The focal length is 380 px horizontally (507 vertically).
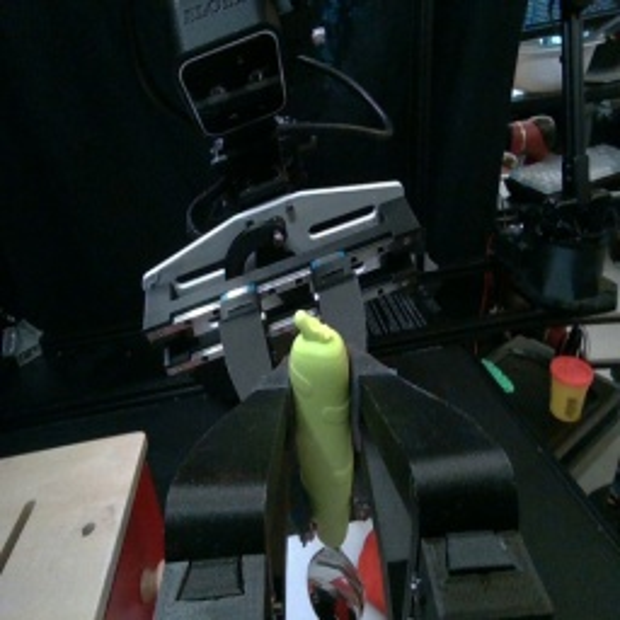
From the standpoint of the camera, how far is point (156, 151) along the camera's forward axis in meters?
0.59

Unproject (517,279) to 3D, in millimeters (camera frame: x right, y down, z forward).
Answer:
(401, -49, 737)

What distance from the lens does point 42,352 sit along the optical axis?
2.067ft

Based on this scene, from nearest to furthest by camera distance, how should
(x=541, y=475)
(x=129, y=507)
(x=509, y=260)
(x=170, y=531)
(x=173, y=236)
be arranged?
1. (x=170, y=531)
2. (x=129, y=507)
3. (x=541, y=475)
4. (x=173, y=236)
5. (x=509, y=260)

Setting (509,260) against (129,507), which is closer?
(129,507)

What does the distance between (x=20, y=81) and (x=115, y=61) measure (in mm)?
124

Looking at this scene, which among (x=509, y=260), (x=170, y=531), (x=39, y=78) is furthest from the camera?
(x=509, y=260)

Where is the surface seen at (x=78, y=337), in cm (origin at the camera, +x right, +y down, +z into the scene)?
(-39.5, 3.1, 63.9)

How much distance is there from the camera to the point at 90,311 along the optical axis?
2.113 feet

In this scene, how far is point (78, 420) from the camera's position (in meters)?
0.51

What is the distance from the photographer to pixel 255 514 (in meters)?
0.07

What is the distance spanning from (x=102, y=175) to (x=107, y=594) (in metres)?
0.50

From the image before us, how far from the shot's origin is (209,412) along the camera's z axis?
1.674 feet

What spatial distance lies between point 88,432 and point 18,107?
1.162ft

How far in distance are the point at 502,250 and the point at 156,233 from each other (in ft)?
2.28

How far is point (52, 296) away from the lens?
0.62 m

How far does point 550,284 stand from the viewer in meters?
0.68

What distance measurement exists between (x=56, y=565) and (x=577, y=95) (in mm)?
716

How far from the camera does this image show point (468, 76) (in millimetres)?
721

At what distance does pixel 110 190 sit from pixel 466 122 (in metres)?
0.65

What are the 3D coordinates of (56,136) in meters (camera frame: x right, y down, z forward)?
(-0.371, -0.194, 0.548)

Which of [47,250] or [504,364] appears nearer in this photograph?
[47,250]
